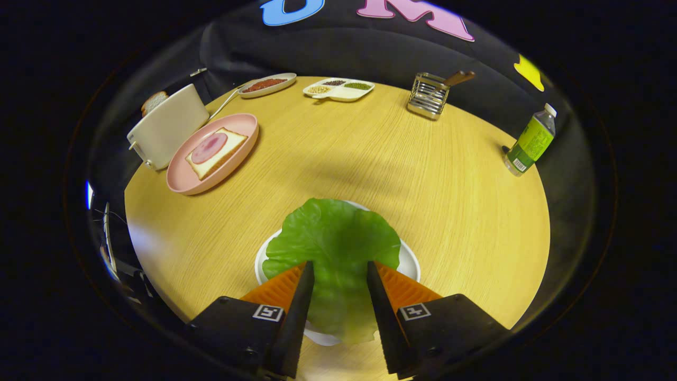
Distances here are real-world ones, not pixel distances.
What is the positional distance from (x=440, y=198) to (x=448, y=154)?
0.106 m

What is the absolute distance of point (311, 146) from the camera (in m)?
0.253

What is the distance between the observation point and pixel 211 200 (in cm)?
20.4

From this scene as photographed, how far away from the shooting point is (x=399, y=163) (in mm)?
231

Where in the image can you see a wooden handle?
(460, 78)

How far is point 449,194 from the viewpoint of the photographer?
19.9 centimetres

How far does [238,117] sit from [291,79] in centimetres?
26.8

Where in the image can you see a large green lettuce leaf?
(333, 238)

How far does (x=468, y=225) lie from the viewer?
0.172 metres

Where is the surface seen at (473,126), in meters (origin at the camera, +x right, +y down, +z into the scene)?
(0.313, -0.197, 0.295)

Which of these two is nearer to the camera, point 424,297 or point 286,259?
point 424,297

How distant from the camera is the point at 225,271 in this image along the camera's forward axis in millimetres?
151

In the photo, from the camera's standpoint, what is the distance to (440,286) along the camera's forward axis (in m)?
0.137

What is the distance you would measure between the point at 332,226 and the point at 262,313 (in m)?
0.111

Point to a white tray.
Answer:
(410, 260)

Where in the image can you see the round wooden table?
(381,159)

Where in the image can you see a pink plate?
[182,186]

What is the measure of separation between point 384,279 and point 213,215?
0.228 meters

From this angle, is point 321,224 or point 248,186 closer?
point 321,224

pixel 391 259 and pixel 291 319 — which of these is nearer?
pixel 291 319

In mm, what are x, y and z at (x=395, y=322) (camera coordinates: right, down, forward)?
(26, 72, 62)

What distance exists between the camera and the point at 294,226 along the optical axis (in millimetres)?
163

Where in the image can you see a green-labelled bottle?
(529, 140)
